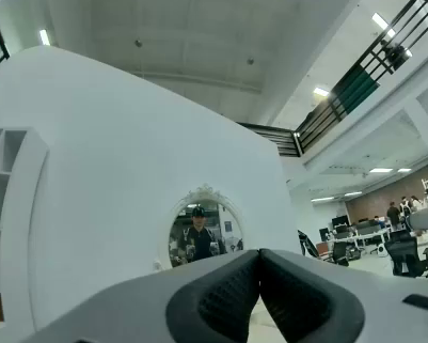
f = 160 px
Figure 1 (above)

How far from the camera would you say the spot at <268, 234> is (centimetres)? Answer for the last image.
107.8 cm
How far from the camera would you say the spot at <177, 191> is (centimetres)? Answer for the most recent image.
112.3 cm
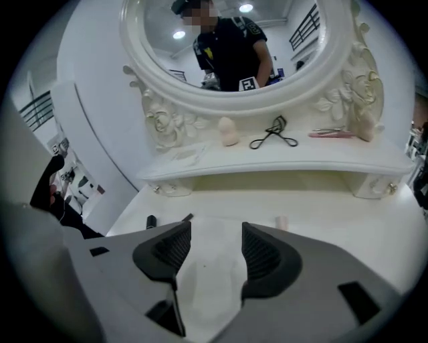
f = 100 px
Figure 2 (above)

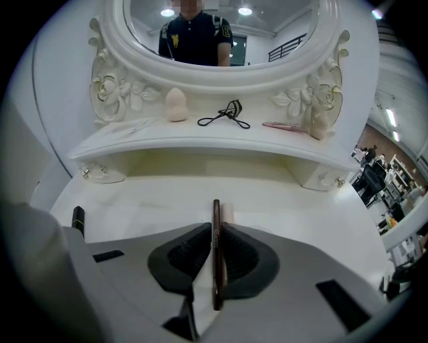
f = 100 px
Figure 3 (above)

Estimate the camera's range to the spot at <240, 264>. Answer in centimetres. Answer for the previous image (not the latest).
11.9 cm
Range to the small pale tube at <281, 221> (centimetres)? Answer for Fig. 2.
14.2 cm
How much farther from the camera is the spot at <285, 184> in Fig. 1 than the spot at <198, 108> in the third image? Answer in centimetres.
112.5 cm
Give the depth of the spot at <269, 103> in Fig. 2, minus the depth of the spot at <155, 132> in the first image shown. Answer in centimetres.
-113.6 cm
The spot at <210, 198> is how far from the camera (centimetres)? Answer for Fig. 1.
110.3 cm
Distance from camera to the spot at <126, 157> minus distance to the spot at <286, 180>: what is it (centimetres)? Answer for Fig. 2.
41.3 cm
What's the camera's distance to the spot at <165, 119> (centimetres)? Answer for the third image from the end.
136.0 cm
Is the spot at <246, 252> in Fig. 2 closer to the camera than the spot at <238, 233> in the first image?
yes
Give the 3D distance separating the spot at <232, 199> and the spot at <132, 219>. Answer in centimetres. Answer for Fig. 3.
16.8 cm
